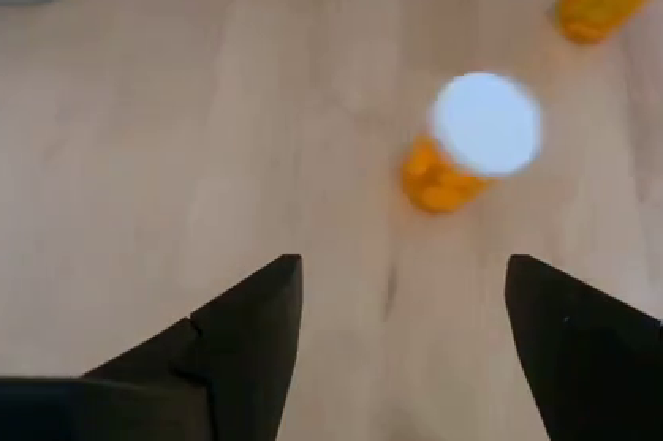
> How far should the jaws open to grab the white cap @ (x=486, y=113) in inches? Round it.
2 in
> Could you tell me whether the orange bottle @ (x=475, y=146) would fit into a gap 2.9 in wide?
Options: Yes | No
Yes
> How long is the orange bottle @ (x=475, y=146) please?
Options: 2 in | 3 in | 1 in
3 in
